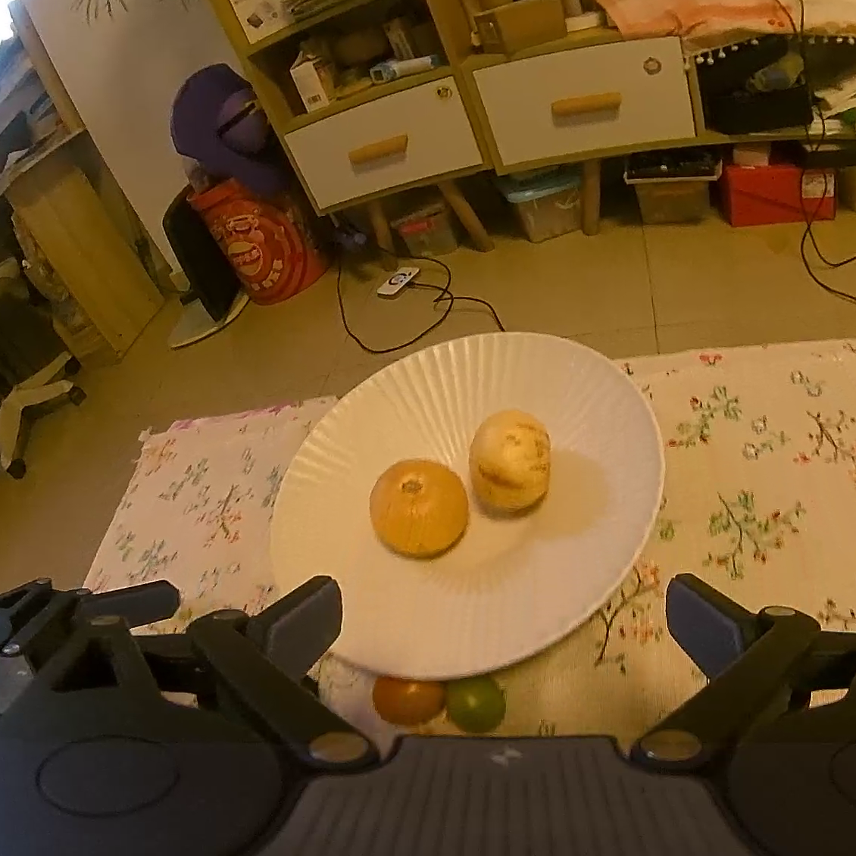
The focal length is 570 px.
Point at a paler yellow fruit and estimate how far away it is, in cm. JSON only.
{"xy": [510, 460], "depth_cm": 27.1}
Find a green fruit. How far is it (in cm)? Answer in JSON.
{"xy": [476, 703], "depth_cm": 22.6}
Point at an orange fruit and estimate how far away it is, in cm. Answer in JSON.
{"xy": [407, 699], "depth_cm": 23.4}
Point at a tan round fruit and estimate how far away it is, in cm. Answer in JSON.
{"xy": [420, 507], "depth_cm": 27.5}
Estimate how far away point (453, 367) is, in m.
0.35
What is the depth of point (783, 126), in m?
0.78
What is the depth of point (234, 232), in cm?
114.1
